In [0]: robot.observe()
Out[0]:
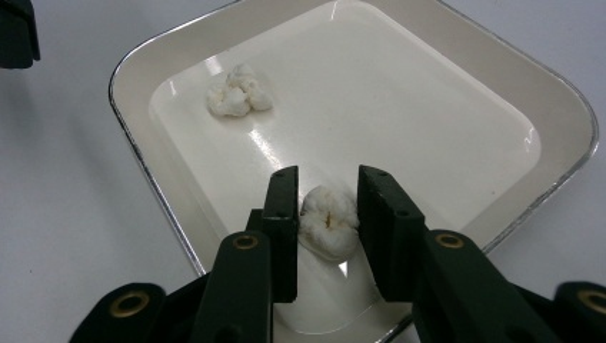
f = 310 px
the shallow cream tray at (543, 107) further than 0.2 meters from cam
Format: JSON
{"estimate": false}
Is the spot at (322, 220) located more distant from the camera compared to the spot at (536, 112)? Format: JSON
{"estimate": false}
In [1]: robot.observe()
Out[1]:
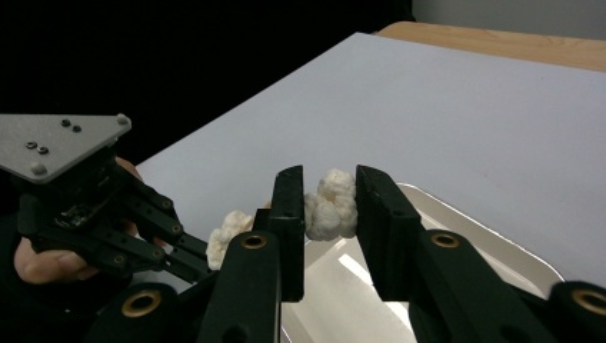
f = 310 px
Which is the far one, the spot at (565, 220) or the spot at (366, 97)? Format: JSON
{"estimate": "spot at (366, 97)"}
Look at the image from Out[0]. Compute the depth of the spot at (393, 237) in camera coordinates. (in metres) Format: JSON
{"estimate_m": 0.07}
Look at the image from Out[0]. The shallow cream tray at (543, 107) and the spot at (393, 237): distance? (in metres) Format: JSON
{"estimate_m": 0.11}
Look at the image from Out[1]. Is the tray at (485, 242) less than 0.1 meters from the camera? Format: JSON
{"estimate": false}
